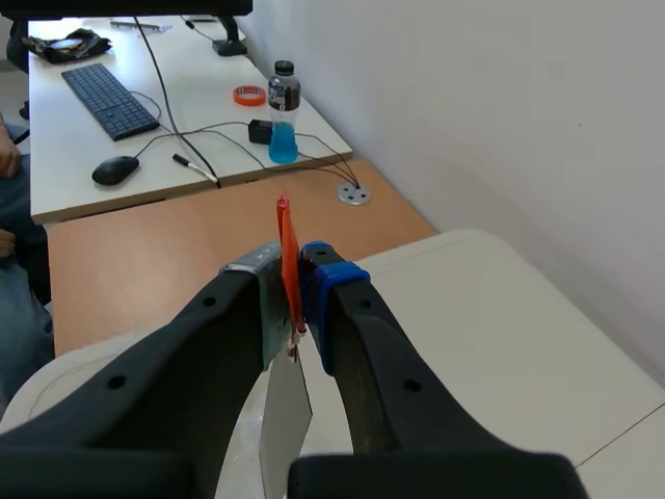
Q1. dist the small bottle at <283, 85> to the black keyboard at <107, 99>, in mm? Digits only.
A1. 530

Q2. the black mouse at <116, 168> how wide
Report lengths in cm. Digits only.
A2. 5.3

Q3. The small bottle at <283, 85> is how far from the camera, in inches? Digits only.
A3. 32.2

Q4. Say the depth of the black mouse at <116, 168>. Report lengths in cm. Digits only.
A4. 83.3

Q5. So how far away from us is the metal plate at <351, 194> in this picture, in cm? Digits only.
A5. 91.4

